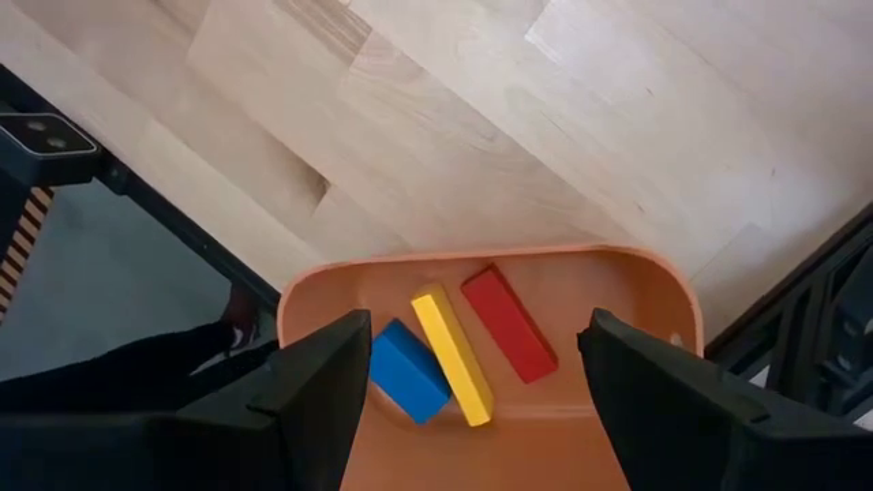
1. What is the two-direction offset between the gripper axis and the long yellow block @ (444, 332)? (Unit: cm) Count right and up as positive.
(-0.8, -8.9)
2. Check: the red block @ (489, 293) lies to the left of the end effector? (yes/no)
no
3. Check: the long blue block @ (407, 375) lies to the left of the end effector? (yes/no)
yes
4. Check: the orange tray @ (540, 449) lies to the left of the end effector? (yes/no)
no
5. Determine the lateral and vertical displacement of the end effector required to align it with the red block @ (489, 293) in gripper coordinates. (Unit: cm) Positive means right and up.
(2.0, -6.7)
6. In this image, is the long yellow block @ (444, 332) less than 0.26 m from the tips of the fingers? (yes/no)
yes
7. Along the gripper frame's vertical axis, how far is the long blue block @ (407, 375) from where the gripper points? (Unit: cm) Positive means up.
-11.8
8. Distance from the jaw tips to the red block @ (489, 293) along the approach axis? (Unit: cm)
15.0
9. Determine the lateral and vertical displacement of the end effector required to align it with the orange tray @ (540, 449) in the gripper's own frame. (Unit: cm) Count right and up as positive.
(5.3, -15.7)
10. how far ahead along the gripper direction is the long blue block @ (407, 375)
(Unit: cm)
13.8
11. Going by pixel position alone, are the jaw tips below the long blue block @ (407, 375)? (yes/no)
no
